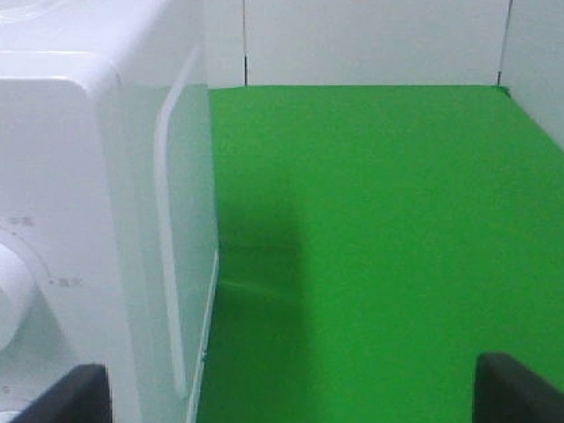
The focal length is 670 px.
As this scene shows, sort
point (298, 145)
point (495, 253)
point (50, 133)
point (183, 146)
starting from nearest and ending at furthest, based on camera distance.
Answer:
1. point (50, 133)
2. point (183, 146)
3. point (495, 253)
4. point (298, 145)

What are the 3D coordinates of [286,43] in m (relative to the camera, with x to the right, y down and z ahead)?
(0.005, -0.206, 0.840)

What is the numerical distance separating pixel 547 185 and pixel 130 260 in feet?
1.670

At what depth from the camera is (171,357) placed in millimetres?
307

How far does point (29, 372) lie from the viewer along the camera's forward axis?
0.240m

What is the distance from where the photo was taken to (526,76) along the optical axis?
787mm

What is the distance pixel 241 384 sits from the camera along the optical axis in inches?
16.56

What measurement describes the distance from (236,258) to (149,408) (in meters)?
0.269

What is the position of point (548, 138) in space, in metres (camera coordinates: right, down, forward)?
(0.289, -0.079, 0.739)

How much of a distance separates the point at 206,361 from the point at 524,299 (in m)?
0.228

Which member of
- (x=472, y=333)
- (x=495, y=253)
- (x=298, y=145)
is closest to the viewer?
(x=472, y=333)

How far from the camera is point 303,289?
0.499m

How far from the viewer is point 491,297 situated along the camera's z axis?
1.588 ft

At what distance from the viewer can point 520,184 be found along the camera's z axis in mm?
647

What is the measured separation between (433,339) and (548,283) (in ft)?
0.367

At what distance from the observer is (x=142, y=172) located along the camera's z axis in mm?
256

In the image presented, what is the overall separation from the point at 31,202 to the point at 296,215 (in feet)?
1.297

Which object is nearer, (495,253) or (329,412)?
(329,412)

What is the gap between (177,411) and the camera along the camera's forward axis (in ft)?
1.073

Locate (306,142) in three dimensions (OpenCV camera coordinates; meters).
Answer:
(0.027, -0.076, 0.742)

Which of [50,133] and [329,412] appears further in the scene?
[329,412]

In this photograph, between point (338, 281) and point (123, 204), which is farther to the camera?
point (338, 281)

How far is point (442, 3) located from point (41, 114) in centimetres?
71.5
